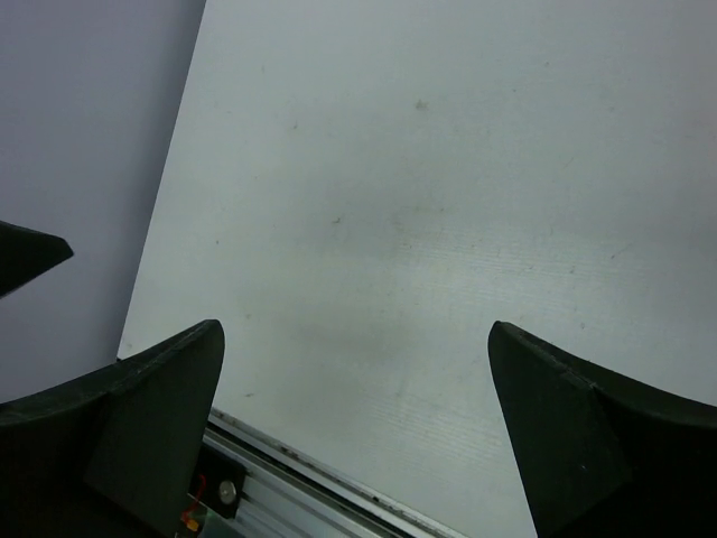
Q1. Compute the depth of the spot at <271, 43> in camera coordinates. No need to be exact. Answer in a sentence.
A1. The estimated depth of the spot at <271, 43> from the camera is 69 centimetres.

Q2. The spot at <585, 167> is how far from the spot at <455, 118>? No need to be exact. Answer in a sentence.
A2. Measured in 3D, the distance from the spot at <455, 118> to the spot at <585, 167> is 15 centimetres.

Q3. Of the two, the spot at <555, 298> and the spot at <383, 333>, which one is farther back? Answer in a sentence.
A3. Given the spot at <555, 298> and the spot at <383, 333>, the farther one from the lens is the spot at <383, 333>.

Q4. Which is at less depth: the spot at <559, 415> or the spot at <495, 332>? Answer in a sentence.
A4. Of the spot at <559, 415> and the spot at <495, 332>, the lower depth value goes to the spot at <559, 415>.

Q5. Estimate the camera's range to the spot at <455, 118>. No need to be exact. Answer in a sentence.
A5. In camera coordinates, the spot at <455, 118> has a depth of 50 centimetres.

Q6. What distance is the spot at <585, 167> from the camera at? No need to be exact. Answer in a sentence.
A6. The camera is separated from the spot at <585, 167> by 42 centimetres.

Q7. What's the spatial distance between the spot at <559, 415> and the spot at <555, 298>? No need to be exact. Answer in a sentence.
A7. Going straight from the spot at <559, 415> to the spot at <555, 298> covers 35 centimetres.

